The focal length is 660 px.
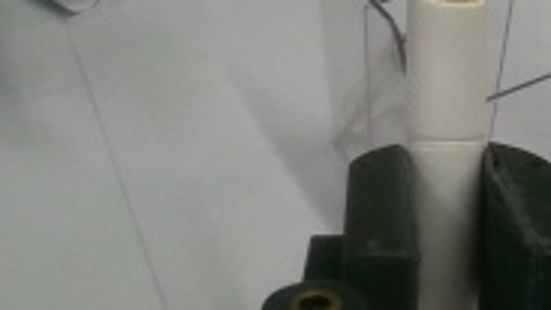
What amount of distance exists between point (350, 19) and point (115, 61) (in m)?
0.18

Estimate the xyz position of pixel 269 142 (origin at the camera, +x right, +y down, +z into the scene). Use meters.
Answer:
(-0.002, -0.005, 0.304)

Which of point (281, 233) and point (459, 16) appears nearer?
point (459, 16)

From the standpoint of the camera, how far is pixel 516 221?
7.6 cm

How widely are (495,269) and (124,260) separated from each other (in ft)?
0.68

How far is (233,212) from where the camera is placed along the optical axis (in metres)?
0.28

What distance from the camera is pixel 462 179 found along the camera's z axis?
9.3 centimetres

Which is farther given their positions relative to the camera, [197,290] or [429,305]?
[197,290]

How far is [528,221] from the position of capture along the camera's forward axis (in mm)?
74

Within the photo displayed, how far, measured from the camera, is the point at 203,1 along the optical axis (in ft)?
1.28

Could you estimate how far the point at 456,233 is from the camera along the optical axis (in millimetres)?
94

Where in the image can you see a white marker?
[444,91]

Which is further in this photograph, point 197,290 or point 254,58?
point 254,58

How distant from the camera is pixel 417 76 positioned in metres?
0.10

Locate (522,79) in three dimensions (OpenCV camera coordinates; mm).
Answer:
(93, -29, 236)

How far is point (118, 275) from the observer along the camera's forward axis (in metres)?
0.27

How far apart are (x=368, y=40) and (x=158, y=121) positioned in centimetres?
14.3

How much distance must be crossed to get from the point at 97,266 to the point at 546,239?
0.23 meters
